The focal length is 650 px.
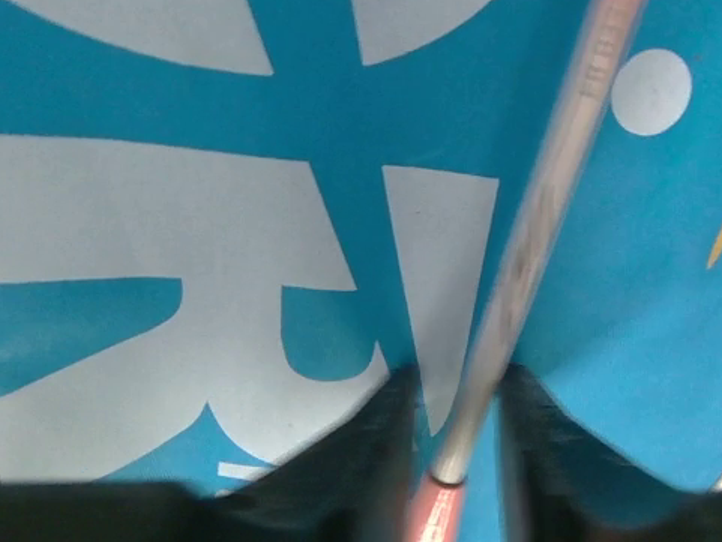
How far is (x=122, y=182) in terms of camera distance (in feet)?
0.43

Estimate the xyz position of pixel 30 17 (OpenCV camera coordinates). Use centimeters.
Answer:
(-5.3, -4.2, 11.8)

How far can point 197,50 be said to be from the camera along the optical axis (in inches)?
4.64

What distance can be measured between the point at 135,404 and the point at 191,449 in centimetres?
1.6

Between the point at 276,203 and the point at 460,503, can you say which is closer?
the point at 276,203

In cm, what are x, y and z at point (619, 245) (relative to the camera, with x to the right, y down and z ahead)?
(5.3, -0.5, 12.6)

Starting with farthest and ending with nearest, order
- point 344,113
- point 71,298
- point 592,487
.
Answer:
point 71,298 > point 344,113 > point 592,487

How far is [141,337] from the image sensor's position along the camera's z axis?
14.5 centimetres

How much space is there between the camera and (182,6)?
0.377ft

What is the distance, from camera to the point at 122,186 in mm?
131

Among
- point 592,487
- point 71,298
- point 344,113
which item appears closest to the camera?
point 592,487

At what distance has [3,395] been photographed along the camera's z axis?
0.506 feet

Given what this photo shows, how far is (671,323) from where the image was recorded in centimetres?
13.4

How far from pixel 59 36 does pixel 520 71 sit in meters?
0.08

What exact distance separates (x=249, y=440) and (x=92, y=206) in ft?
0.20

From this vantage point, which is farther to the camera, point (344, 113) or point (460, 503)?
point (460, 503)

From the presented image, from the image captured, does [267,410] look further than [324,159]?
Yes

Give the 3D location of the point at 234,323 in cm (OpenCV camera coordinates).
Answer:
(-2.6, 1.1, 14.2)

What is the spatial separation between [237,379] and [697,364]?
0.10 meters

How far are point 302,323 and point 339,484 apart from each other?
65 mm

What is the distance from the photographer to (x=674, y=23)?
0.353ft

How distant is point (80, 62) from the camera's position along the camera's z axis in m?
0.12

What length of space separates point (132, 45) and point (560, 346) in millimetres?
101
